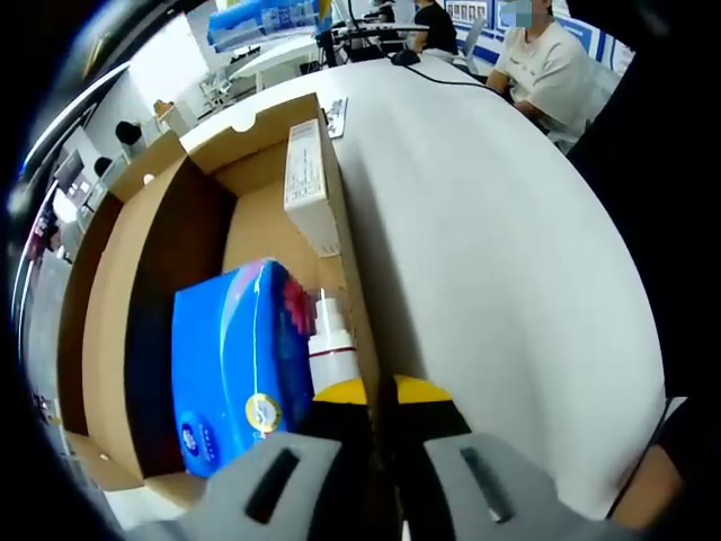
depth from camera for the spot at pixel [277, 342]

The z-distance from the camera to the spot at pixel [277, 342] is 0.120 meters.

Camera distance of the spot at pixel [388, 149]?

The depth of the spot at pixel [388, 149] is 0.257 meters.

How far does the camera sit from the spot at pixel [425, 285]?

The image puts the spot at pixel [425, 285] at a depth of 0.175 meters.

depth from camera for the spot at pixel [285, 256]

The image puts the spot at pixel [285, 256] at a depth of 0.200 meters.

How far is the spot at pixel [240, 327] from me, looking through this camera?

The distance from the camera to the spot at pixel [240, 327] is 0.116 meters.

